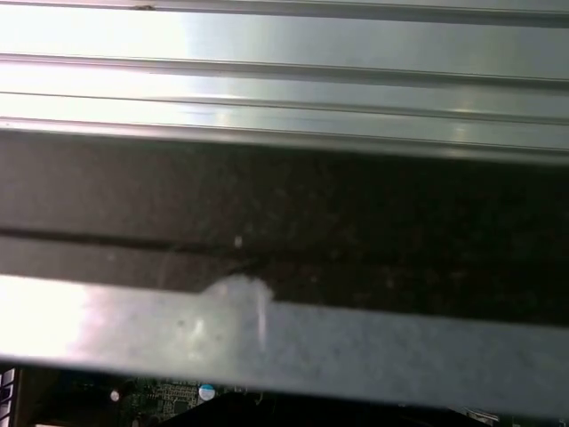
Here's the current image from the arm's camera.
> For this image, determine the depth of the surface at <85, 48>. No need to be exact.
213 mm.
> For this image, determine the depth of the surface at <256, 134>. No need to be exact.
205 mm.
> For this image, determine the depth of the surface at <417, 144>. No need to be exact.
197 mm.
> For this image, determine the depth of the surface at <36, 63>. No need to be exact.
215 mm.
> For this image, determine the depth of the surface at <395, 110>. No need to be exact.
198 mm.
> For this image, determine the depth of the surface at <92, 385>. No need to be exact.
174 mm.
> Say the depth of the surface at <381, 50>. No need to be exact.
200 mm.
> Between the surface at <92, 385> and the surface at <256, 134>, how far is it? No need to be exact.
158 mm.
